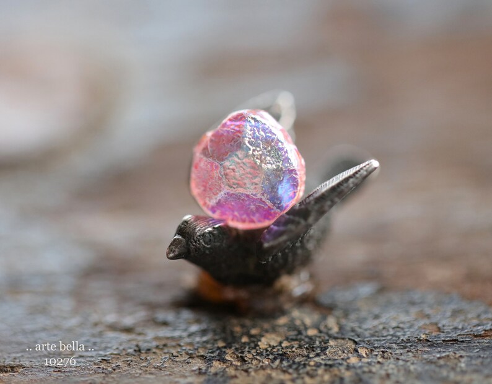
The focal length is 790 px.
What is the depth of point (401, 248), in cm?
8.2
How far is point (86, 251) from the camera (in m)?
0.086
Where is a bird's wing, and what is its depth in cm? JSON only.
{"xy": [311, 210], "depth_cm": 6.1}
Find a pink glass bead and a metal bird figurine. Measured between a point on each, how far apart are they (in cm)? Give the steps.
Pink glass bead: at (247, 170), depth ~ 6.4 cm
Metal bird figurine: at (280, 235), depth ~ 6.2 cm
Offset in the image plane ~ 0.6 cm
Depth offset = 6.4 - 6.2 = 0.2 cm
Total distance = sqrt(offset in the image plane**2 + depth offset**2) = sqrt(0.6**2 + 0.2**2) = 0.6 cm
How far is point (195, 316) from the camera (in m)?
0.072
